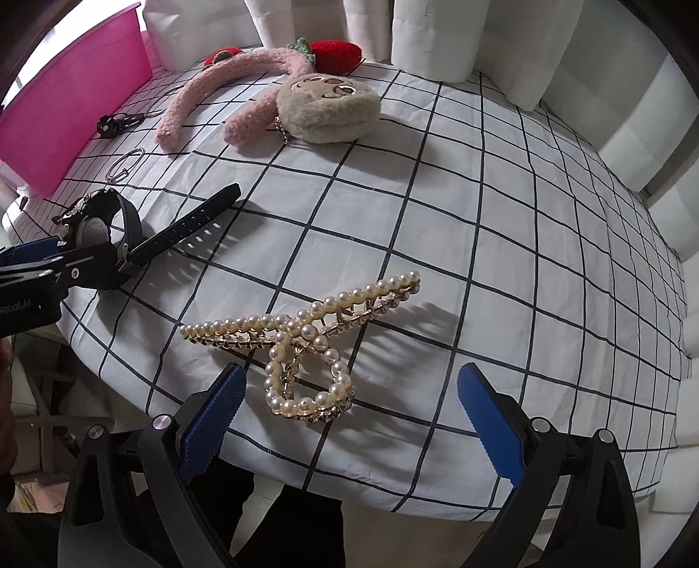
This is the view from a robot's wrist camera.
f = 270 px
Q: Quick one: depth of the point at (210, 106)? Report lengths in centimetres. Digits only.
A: 19
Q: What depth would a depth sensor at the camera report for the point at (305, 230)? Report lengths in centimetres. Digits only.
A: 14
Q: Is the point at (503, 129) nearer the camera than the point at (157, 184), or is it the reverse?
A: point at (157, 184)
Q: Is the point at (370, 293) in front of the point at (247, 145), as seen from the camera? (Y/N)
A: Y
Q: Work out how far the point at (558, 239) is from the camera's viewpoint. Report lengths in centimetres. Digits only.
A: 15
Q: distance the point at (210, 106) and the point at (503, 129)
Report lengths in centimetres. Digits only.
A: 29
